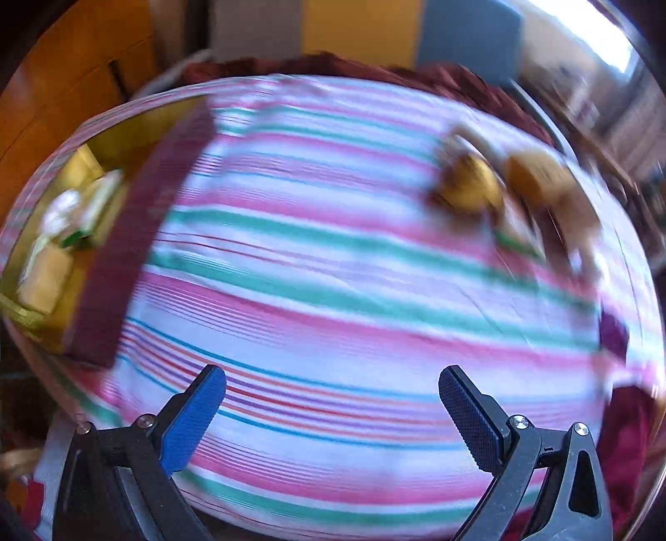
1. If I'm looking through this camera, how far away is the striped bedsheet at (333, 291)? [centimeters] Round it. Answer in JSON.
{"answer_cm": 15}
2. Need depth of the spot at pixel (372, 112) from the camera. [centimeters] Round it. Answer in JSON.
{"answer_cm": 25}
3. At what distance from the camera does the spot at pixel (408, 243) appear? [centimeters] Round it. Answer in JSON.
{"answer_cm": 17}
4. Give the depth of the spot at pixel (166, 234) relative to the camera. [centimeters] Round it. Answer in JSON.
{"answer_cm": 17}
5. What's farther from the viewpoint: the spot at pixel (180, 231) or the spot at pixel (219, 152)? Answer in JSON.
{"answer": "spot at pixel (219, 152)"}
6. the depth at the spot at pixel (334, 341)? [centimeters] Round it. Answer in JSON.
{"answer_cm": 14}
